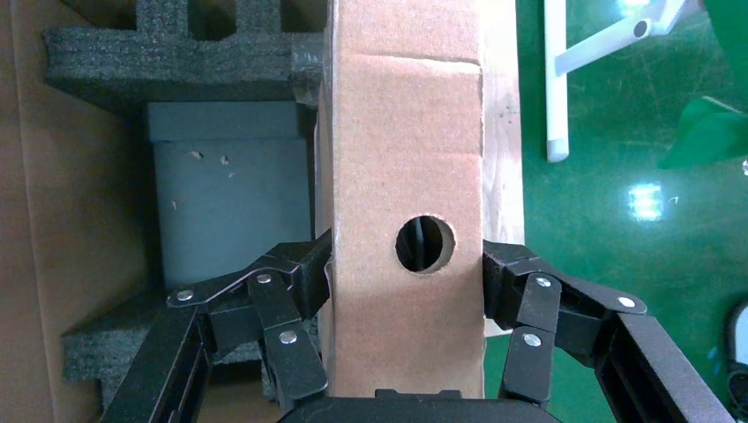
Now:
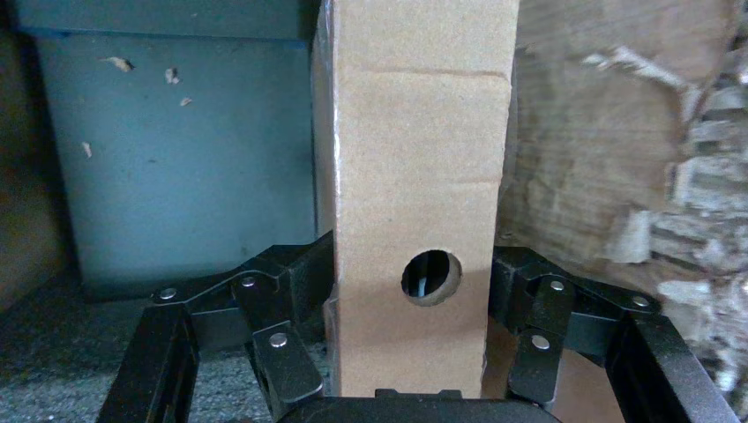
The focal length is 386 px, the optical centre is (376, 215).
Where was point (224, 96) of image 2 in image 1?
[255, 170]
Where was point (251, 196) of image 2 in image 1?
[271, 233]
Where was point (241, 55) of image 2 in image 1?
[265, 146]
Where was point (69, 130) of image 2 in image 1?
[165, 195]
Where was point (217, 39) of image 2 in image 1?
[251, 138]
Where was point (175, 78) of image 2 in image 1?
[226, 161]
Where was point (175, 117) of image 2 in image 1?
[225, 184]
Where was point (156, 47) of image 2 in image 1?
[216, 144]
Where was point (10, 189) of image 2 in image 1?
[131, 230]
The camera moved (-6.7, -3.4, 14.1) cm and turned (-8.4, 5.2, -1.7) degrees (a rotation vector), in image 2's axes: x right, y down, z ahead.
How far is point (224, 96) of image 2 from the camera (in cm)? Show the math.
In image 1: (255, 170)
Lens distortion: small
Without the rotation = (255, 170) rotated by (8.4, -5.2, 1.7) degrees = (213, 104)
Parallax in x = 213 − 224 = -11 px
Pixels from centre = 213 − 376 = -163 px
Depth = (focal length × move right − pixels from centre × move ahead) / parallax = (386 × (-6.7) − (-163) × 14.1) / (-11) = (-2586.2 − (-2298.3)) / (-11) = -287.9 / (-11) = 26.2 cm
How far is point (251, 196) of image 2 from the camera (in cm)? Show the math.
In image 1: (271, 233)
Lens distortion: small
Without the rotation = (271, 233) rotated by (8.4, -5.2, 1.7) degrees = (232, 172)
Parallax in y = 172 − 196 = -24 px
Pixels from centre = 172 − 215 = -43 px
Depth = (focal length × move down − pixels from centre × move ahead) / parallax = (386 × (-3.4) − (-43) × 14.1) / (-24) = (-1312.4 − (-606.3)) / (-24) = -706.1 / (-24) = 29.4 cm
